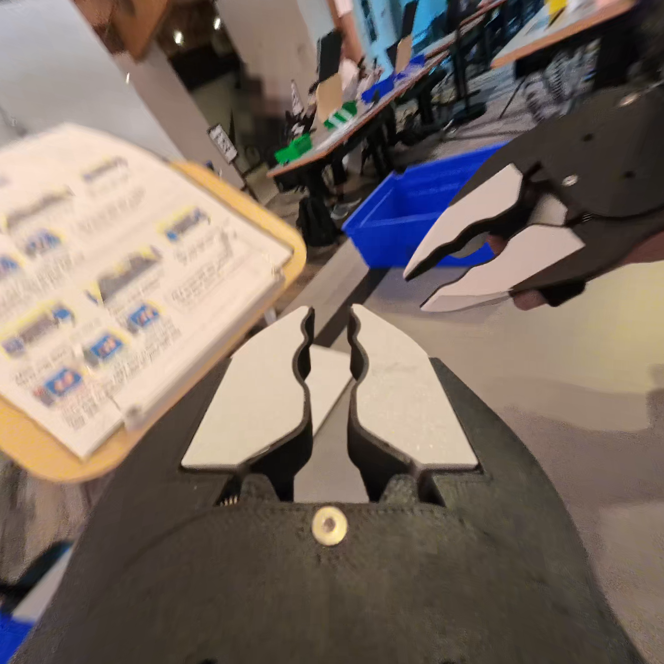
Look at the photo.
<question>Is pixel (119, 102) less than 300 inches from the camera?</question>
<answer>Yes.</answer>
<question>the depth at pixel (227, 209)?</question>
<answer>It's about 13.9 inches away.</answer>
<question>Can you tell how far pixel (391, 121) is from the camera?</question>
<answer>I'd estimate 117.5 inches.</answer>
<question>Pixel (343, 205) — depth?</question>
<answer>It's roughly 119.4 inches from the lens.</answer>
